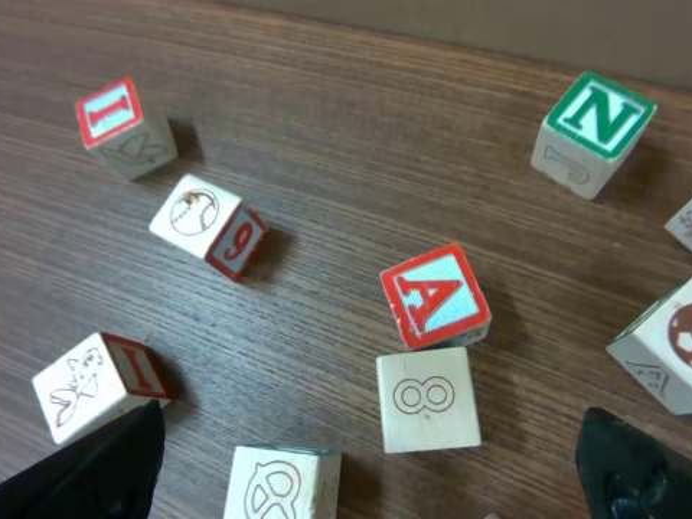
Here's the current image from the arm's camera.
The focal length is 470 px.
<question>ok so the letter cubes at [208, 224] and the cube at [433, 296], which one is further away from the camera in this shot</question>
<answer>the letter cubes</answer>
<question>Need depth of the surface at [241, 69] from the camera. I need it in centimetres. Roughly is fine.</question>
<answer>25 centimetres</answer>
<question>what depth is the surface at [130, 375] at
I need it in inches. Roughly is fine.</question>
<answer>7 inches</answer>
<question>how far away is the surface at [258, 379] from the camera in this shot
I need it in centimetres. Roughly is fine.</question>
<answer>19 centimetres</answer>
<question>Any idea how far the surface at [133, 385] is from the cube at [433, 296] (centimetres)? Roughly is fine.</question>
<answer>11 centimetres</answer>
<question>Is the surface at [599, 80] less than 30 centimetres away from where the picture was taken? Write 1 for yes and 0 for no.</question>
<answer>1</answer>
